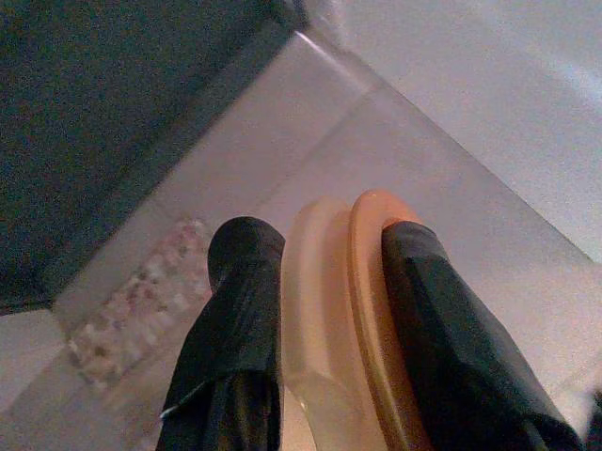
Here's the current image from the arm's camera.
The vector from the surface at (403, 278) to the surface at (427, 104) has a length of 62.0 centimetres.
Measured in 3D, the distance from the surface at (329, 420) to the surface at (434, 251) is 3.7 centimetres.
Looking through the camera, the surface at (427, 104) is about 62.3 centimetres away.
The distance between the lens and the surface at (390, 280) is 7.2 centimetres.
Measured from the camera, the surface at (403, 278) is 6.8 centimetres away.
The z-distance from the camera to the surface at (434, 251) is 7.5 centimetres.
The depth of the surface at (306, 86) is 72.3 centimetres.
